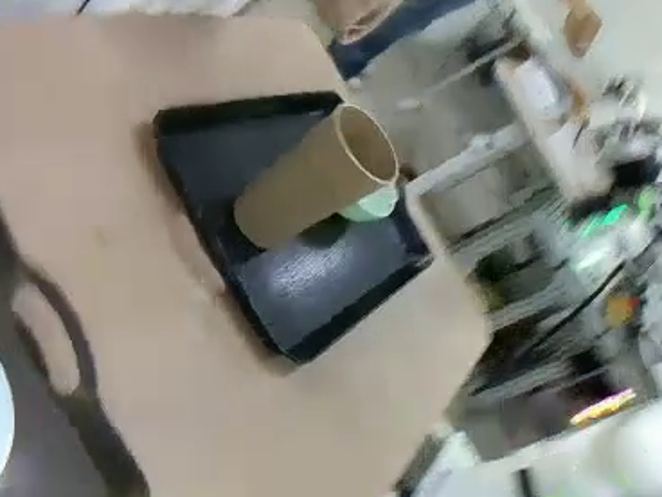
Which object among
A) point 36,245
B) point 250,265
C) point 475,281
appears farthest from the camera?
point 475,281

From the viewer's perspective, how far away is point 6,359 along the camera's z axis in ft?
1.370

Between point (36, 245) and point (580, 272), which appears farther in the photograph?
point (580, 272)

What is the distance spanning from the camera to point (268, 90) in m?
0.845

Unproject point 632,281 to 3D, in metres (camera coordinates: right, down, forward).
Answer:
(1.208, 0.115, 2.431)

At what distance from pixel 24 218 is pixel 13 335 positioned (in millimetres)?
101

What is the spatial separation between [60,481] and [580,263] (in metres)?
2.176

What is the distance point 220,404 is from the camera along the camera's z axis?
54.7 cm

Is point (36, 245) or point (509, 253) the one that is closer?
point (36, 245)

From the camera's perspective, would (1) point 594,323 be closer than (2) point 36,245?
No

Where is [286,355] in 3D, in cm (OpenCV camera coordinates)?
(-4.2, 10.0, 60.9)

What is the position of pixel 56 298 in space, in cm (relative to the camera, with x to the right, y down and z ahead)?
(-19.7, 3.1, 44.0)

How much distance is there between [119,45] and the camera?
0.658 meters

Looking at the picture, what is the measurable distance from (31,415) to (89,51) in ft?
1.238

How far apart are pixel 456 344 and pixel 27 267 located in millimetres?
621

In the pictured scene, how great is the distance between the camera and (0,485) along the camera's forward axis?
1.212 ft

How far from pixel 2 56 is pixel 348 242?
1.514 ft

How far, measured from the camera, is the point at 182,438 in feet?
1.647

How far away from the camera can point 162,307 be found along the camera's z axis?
0.554 m

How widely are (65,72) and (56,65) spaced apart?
1.2 centimetres

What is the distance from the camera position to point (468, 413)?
8.483 ft

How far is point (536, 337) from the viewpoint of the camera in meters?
2.565

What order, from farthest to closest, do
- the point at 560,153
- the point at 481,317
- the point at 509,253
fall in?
the point at 509,253
the point at 560,153
the point at 481,317
